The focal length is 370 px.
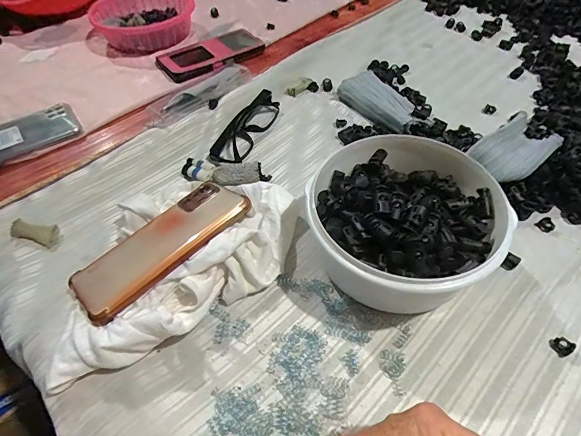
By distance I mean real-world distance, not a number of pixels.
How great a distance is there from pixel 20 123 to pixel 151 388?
1.434 feet

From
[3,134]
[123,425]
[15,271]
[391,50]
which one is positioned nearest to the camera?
[123,425]

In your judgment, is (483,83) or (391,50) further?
(391,50)

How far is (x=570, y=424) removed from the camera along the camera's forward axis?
264 millimetres

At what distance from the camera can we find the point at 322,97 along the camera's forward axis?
0.528 m

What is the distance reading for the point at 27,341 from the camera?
0.311 meters

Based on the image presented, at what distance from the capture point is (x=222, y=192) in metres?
0.359

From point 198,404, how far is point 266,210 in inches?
6.93

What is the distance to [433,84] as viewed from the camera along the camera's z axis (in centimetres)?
54.0

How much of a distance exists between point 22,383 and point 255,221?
1.934 feet

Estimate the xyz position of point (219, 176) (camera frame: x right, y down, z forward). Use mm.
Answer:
(-81, -47, 417)

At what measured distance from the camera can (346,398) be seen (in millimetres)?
280

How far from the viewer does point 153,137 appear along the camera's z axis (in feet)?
1.537

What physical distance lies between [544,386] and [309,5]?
749mm

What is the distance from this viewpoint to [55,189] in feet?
1.413

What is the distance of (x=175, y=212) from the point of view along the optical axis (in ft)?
1.180

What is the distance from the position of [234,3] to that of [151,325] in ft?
2.556

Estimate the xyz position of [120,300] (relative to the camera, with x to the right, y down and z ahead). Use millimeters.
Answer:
(-135, 66, 291)

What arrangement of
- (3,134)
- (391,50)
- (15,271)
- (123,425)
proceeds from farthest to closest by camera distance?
(391,50) → (3,134) → (15,271) → (123,425)

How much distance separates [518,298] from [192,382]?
28.7cm

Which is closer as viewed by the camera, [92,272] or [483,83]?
[92,272]

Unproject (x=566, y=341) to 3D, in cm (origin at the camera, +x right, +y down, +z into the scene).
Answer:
(22.2, 9.9, 29.5)

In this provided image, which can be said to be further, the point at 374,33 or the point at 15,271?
the point at 374,33
